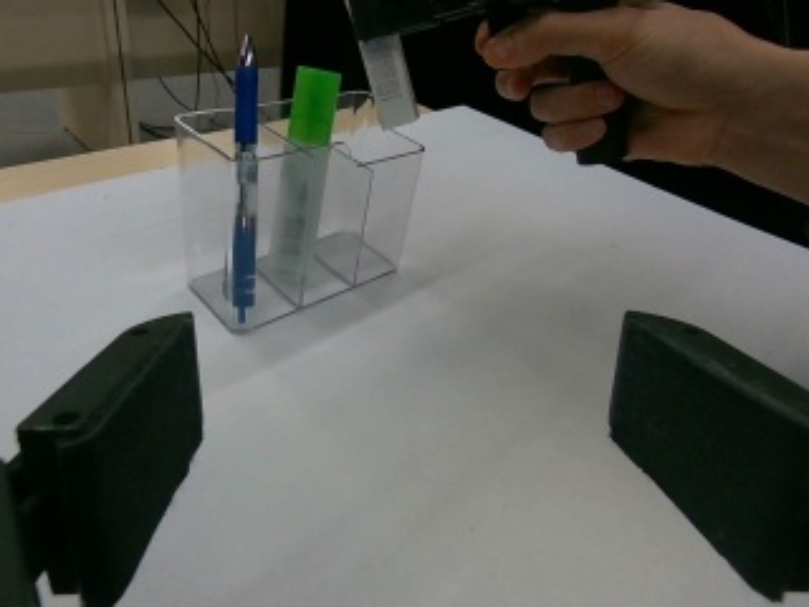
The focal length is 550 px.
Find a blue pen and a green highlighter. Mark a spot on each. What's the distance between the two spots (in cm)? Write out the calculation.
Blue pen: pixel (246, 79), depth ≈ 27.4 cm
Green highlighter: pixel (317, 84), depth ≈ 29.2 cm
Offset across the image ≈ 3.4 cm
Depth offset = 29.2 - 27.4 = 1.8 cm
Straight-line distance = sqrt(offset across the image^2 + depth offset^2) = sqrt(3.4^2 + 1.8^2) = 3.8 cm
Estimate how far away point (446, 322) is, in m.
0.33
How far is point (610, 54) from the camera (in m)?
0.23
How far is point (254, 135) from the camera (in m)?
0.28
